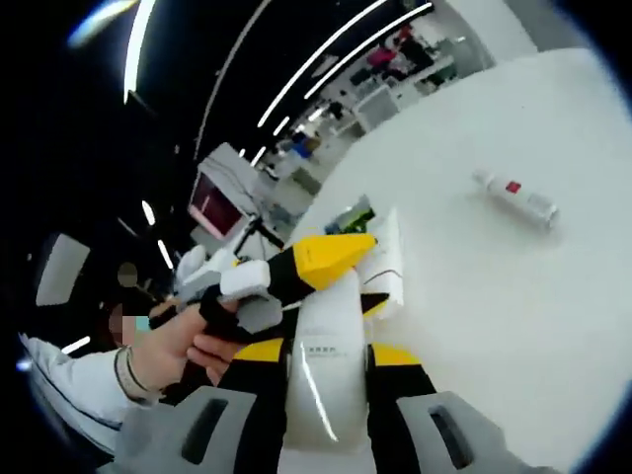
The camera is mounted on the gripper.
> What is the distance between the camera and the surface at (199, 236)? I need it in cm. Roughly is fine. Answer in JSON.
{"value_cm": 410}
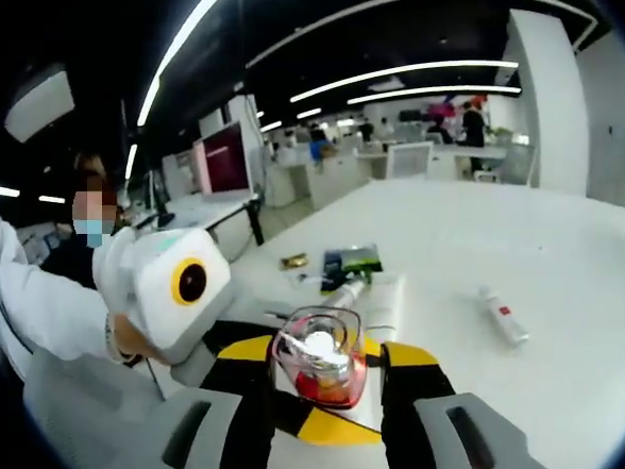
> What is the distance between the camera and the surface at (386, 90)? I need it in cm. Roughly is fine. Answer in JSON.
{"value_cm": 390}
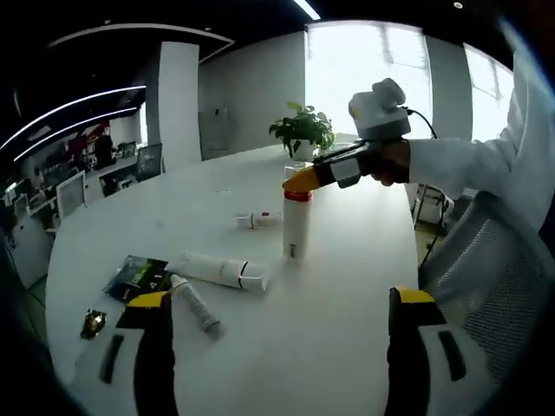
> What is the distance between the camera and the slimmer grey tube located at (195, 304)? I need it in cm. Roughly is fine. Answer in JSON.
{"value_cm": 19}
